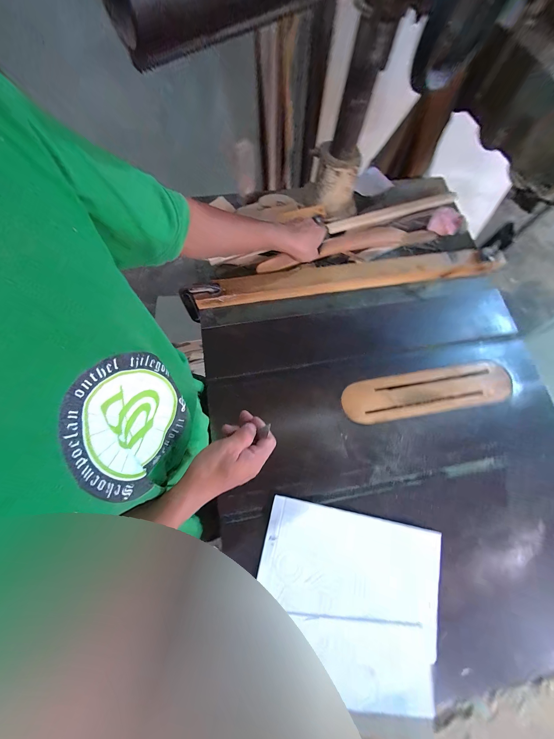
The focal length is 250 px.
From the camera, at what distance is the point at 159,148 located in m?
0.66

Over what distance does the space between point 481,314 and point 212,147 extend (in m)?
0.77

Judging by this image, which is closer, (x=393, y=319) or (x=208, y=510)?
(x=208, y=510)

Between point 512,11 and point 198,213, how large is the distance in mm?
643

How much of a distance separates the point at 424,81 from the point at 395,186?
14.78 inches

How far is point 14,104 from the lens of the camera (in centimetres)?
19.4

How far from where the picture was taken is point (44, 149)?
0.713ft

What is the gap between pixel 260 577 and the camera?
0.45 metres

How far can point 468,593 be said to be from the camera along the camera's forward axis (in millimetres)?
456

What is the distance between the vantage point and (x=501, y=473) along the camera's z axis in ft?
1.71

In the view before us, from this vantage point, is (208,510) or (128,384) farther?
(208,510)

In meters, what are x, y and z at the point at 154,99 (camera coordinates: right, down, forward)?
(-0.275, -0.604, 0.568)

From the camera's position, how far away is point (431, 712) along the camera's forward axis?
15.73 inches

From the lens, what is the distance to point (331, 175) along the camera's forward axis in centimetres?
58.6

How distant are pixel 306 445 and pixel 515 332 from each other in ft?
1.90

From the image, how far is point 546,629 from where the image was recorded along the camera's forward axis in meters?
0.44

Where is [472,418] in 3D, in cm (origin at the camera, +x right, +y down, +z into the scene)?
(41.8, 10.6, 54.4)

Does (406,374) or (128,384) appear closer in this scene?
(128,384)

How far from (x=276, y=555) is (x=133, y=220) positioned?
575 mm

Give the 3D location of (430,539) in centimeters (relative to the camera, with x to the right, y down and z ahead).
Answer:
(28.6, 31.8, 47.4)

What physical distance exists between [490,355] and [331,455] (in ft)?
1.48

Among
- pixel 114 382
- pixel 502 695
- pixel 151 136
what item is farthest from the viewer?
pixel 151 136

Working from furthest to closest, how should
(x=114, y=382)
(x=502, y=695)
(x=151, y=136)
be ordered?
1. (x=151, y=136)
2. (x=502, y=695)
3. (x=114, y=382)
